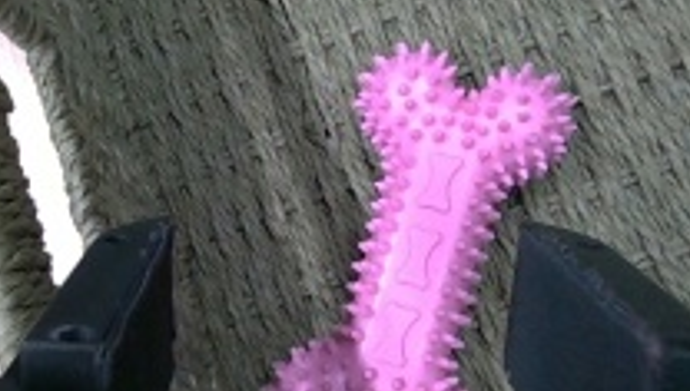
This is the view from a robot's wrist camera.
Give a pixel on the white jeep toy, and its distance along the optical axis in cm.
I'd need a view that shows the white jeep toy, and this one doesn't.

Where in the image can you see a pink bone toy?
[422, 270]

